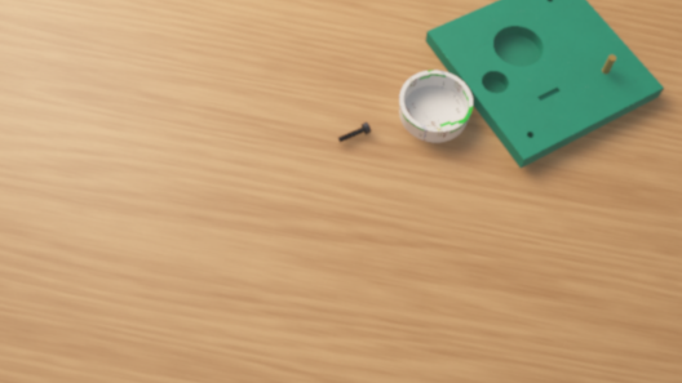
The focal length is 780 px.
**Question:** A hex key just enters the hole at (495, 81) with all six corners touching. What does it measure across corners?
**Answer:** 2.8cm

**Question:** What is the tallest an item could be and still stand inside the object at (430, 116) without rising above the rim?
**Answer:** 1.9cm

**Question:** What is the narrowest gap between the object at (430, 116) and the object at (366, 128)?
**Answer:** 3.4cm

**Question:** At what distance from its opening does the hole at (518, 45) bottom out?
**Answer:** 1.4cm

